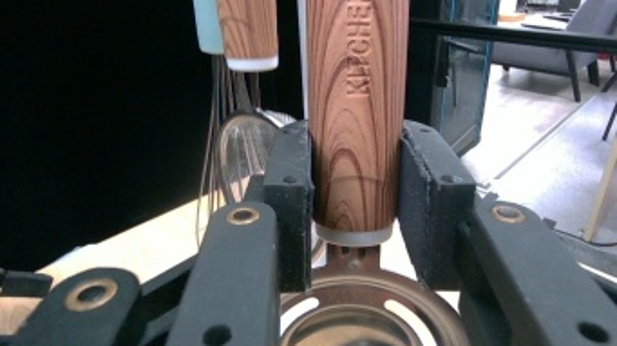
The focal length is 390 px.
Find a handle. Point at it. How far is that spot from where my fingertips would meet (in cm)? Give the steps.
Where the fingertips would meet: pixel (361, 165), depth ≈ 11.2 cm
Handle: pixel (359, 62), depth ≈ 8.9 cm
Forward = object depth − fingertip depth = 8.9 − 11.2 = -2.3 cm
Right of the fingertips ≈ -0.2 cm
Down from the fingertips ≈ -2.5 cm
Distance = √(forward² + right² + down²) = √((-2.3)² + (-0.2)² + (-2.5)²) = 3.4 cm
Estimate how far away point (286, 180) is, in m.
0.077
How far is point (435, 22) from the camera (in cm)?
117.6
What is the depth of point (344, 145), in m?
0.094
